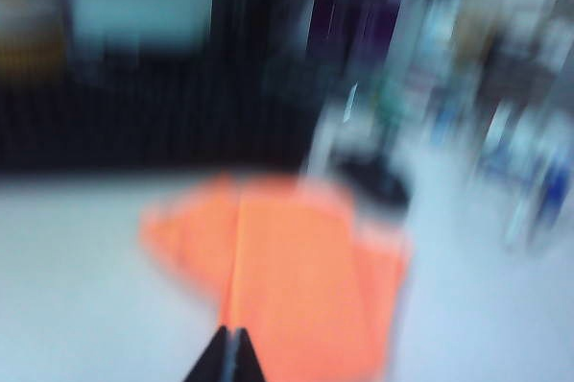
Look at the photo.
The axial distance from the jaws to the rag at 286,283 is 17.3 centimeters.
The distance from the camera to the mouse at 372,180 is 44.3 centimeters.
Measured left/right from the fingertips, the rag at 286,283 sits 1.6 centimeters to the right.
With the gripper as reference, the mouse at 372,180 sits to the right.
